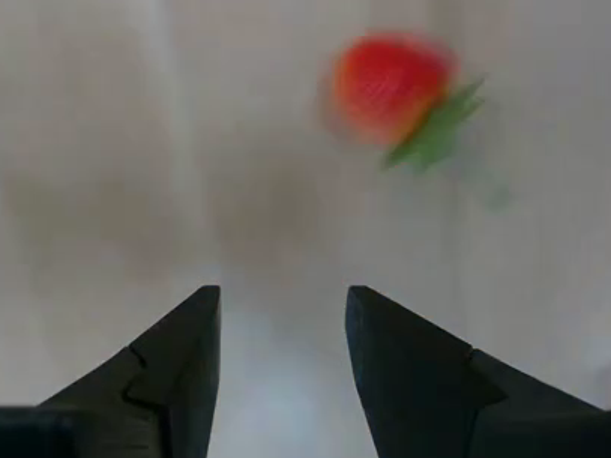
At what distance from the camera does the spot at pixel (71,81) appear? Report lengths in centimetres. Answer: 9.7 centimetres
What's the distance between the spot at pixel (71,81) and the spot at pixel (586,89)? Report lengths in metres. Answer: 0.137 metres
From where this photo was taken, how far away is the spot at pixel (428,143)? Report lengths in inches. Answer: 5.2 inches
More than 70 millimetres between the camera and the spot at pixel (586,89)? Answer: yes
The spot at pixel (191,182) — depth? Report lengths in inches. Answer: 4.4 inches
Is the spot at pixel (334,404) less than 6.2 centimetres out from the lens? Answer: no
